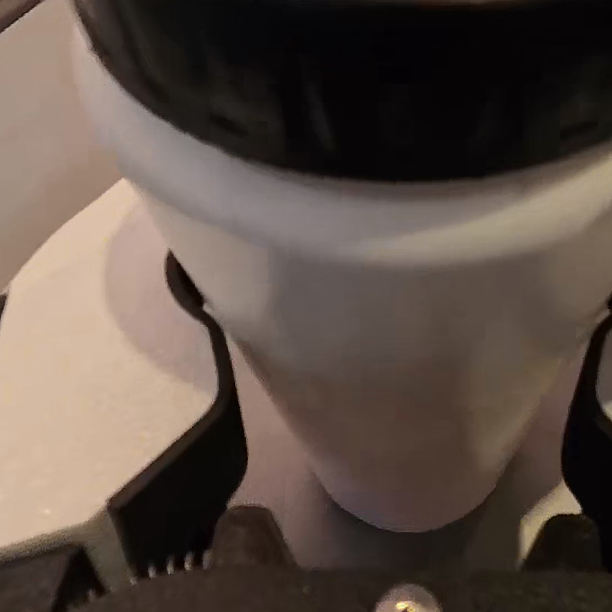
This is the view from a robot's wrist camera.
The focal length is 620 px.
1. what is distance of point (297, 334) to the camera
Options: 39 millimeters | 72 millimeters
72 millimeters
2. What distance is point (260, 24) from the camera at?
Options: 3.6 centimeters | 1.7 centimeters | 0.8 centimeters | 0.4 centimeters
3.6 centimeters
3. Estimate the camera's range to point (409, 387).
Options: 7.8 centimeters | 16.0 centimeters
7.8 centimeters
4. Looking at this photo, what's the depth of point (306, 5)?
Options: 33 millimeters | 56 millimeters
33 millimeters
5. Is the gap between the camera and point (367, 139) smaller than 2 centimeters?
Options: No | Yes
No
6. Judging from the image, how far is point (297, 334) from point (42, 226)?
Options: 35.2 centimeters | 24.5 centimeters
24.5 centimeters
